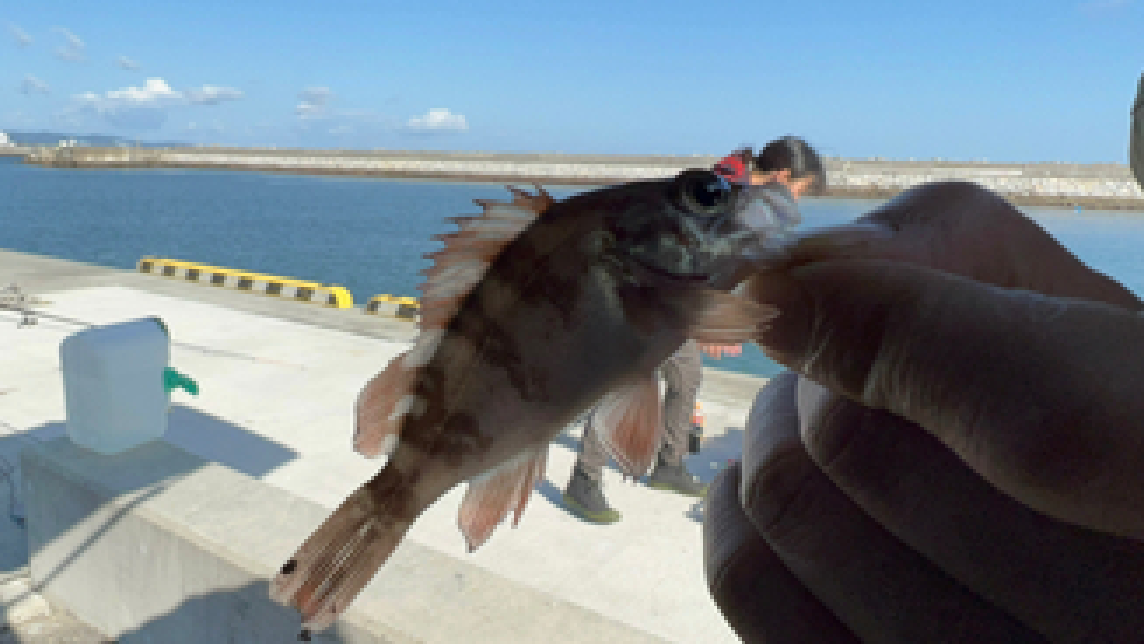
1. Can you tell how far the white bucket is from the camera?
approximately 240.4 centimetres
2. What's the range from the camera to the point at [481, 334]?
approximately 101.6 centimetres
3. How far into the scene is the point at [648, 330], counting from the camera?
approximately 100.5 centimetres
